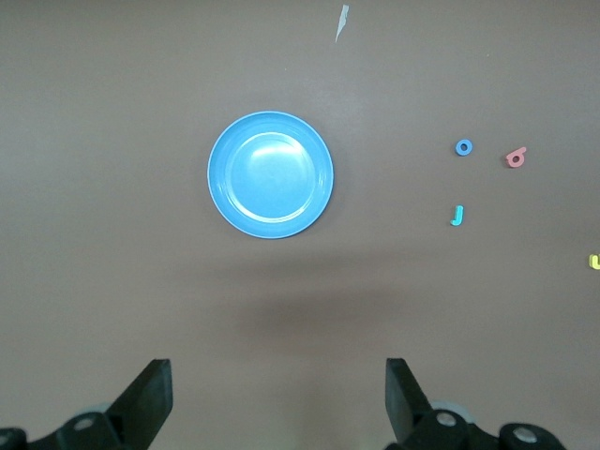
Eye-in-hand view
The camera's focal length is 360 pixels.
Where does the blue plate located at x=270, y=174 sit laterally compared with the fingertips? Use centimetres.
left 4.2 cm
In the image, to point at the blue plate located at x=270, y=174, up or down for the end effector?
up
From the tips of the fingers, how far forward along the approach axis is the blue plate located at x=270, y=174? Use centimetres.
43.1 cm
